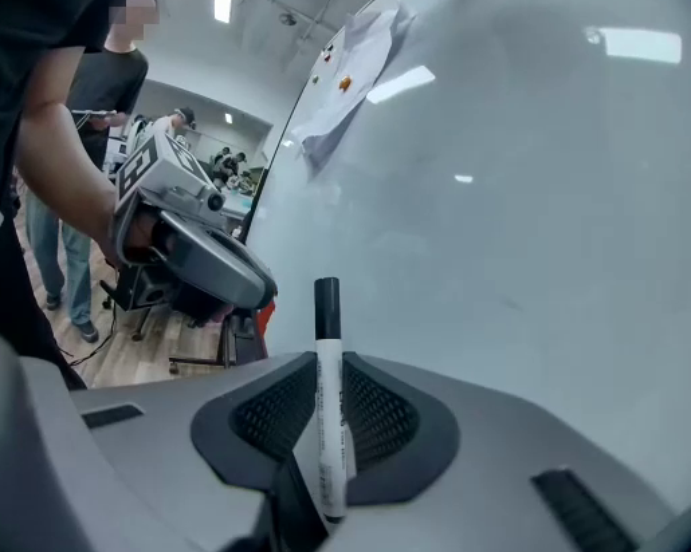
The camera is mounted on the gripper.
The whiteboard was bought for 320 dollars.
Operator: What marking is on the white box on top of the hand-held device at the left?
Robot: It has bold black-and-white square patterns on its sides.
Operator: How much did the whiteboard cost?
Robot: 320 dollars
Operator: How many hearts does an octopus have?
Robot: An octopus has three hearts.
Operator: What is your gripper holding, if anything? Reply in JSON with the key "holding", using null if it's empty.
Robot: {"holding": "marker"}
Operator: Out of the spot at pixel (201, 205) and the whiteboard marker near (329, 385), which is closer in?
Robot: The whiteboard marker near (329, 385).
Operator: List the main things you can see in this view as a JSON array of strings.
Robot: ["marker", "whiteboard", "sheet of paper", "magnets", "hand-held gripper device", "people", "wooden floor", "ceiling lights"]
